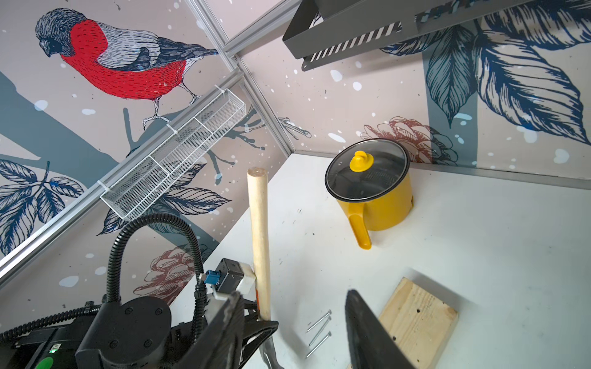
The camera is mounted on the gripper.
Query: How much distance separates the camera from pixel [322, 295]?
Result: Around 437 mm
Query: dist pixel [52, 195] to pixel [371, 16]?
Result: Around 763 mm
Query: Who's farther from the camera here, pixel [415, 241] or pixel [371, 16]?
Result: Pixel [415, 241]
Query: Distance from camera to pixel [536, 273]: does it exceed 200 mm?
Result: Yes
